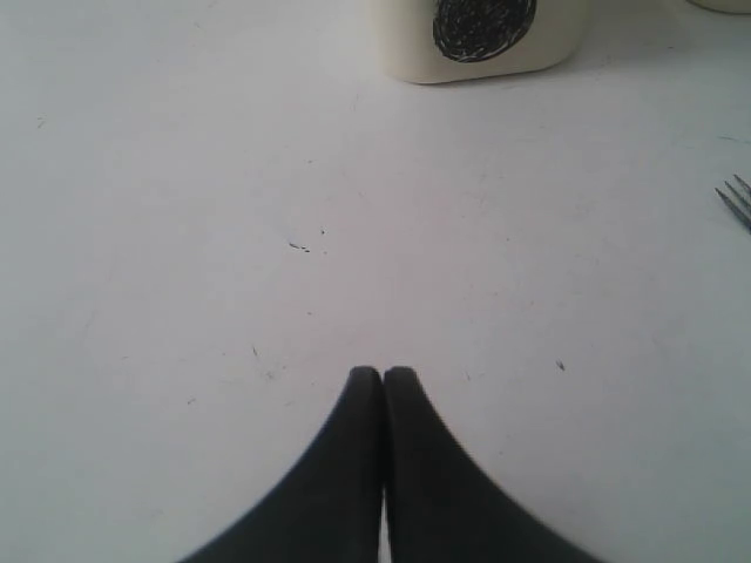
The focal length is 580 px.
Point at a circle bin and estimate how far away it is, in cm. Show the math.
Location: (481, 40)
Edge pixels: (378, 41), (579, 41)
Apparent span = 579 − 378 = 201 px
Real span ≈ 12.4 cm
Distance = focal length × real span ÷ apparent span = 580 × 12.4 ÷ 201 = 35.8 cm
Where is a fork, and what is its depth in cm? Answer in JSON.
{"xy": [738, 197], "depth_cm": 31.6}
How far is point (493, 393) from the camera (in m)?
0.257
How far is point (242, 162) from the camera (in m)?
0.362
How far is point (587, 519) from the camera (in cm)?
22.3
